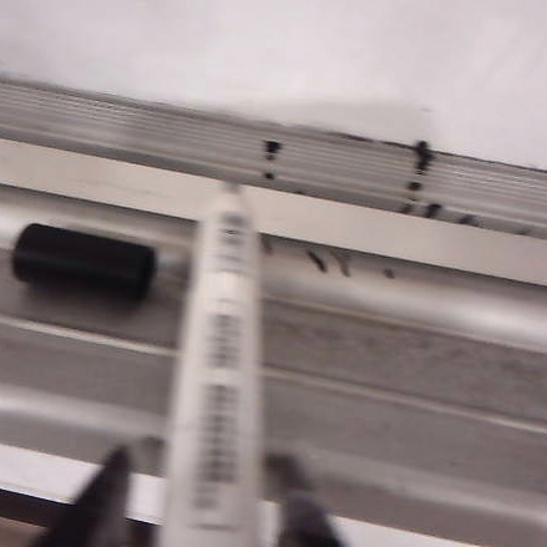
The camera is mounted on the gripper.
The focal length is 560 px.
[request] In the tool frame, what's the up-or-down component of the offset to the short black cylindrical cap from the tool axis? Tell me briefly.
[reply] Approximately 0.3 inches up.
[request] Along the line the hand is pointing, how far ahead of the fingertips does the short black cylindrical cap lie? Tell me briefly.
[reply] 2.1 inches ahead.
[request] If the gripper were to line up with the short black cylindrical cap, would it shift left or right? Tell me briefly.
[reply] Looks like left.
